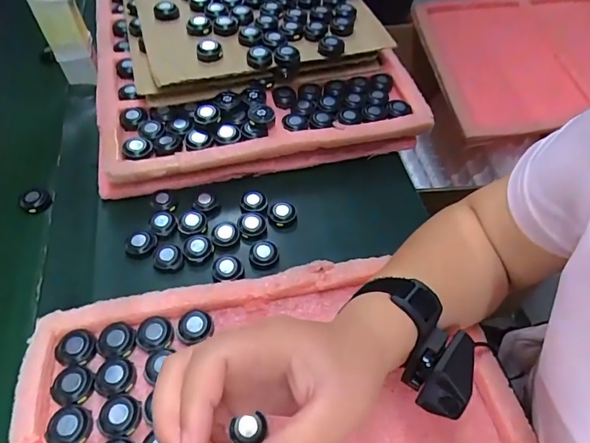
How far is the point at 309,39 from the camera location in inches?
20.83

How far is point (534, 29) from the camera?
879mm

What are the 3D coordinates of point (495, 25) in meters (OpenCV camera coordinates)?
(0.397, -0.387, 0.836)

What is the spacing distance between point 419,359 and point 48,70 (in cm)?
67.9

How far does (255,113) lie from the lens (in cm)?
48.1

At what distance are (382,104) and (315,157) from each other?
111mm

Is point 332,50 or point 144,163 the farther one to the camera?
point 332,50

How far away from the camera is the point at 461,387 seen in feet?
0.884

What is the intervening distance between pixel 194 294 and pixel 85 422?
124mm

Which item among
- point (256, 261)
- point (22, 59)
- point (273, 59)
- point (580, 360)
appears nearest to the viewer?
point (580, 360)

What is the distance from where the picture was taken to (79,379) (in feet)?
1.093

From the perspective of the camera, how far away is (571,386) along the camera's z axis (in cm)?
26.9

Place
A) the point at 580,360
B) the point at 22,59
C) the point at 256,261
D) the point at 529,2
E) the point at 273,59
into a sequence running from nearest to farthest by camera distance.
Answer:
the point at 580,360 → the point at 256,261 → the point at 273,59 → the point at 22,59 → the point at 529,2

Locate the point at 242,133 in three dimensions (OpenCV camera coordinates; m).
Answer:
(-0.059, -0.100, 0.480)

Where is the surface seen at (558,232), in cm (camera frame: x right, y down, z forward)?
(18.3, 0.8, 29.4)

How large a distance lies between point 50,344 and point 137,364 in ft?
0.239

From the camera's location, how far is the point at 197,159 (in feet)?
1.479

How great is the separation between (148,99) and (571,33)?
2.997 feet

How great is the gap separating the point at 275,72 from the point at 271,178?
0.127 m

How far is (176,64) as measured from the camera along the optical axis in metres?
0.485

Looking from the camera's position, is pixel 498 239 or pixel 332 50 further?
pixel 332 50

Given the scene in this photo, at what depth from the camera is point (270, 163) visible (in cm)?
49.1

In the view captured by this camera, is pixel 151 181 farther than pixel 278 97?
No
